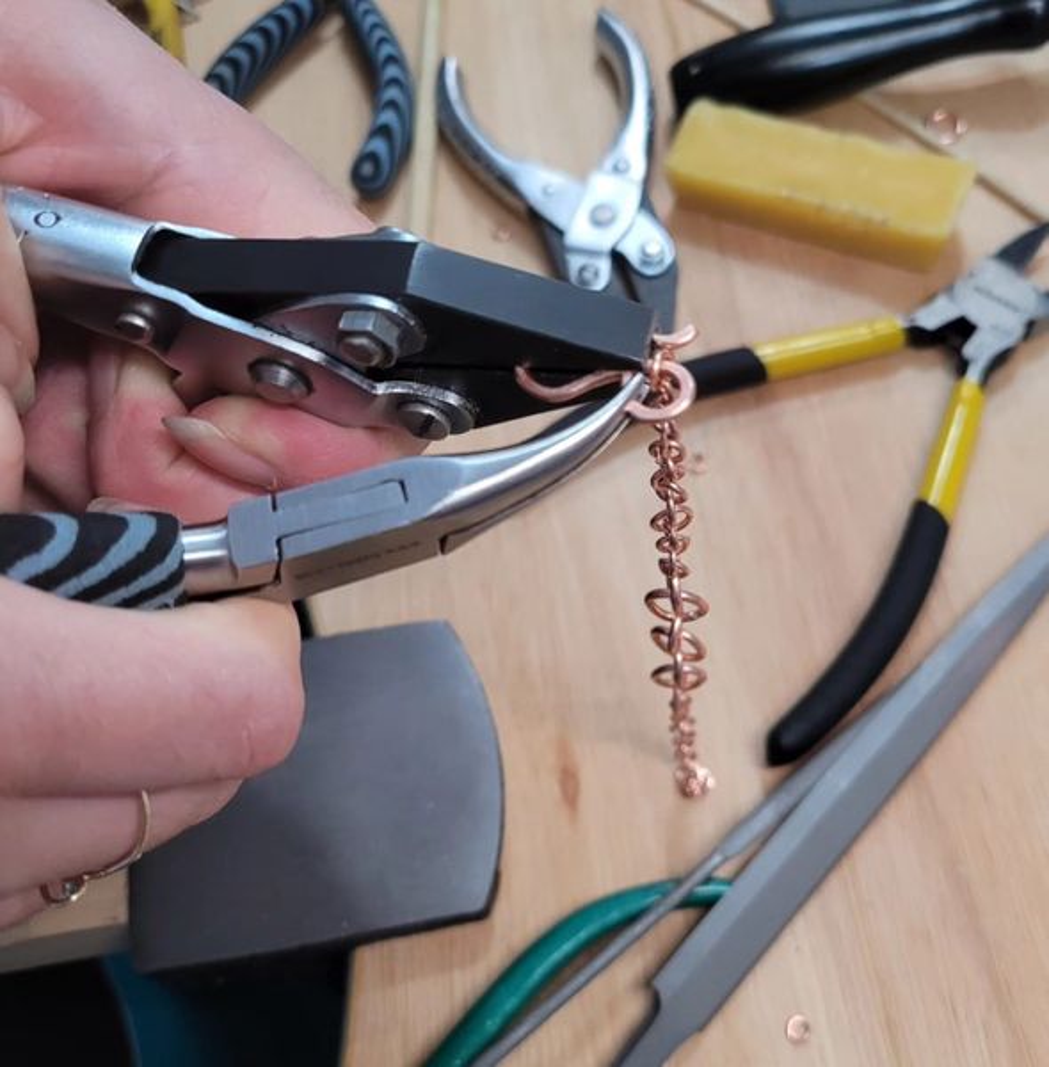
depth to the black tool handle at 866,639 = 481 mm
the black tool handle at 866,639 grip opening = 11 mm
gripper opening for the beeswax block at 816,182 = 33 mm
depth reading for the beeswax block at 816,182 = 557 mm
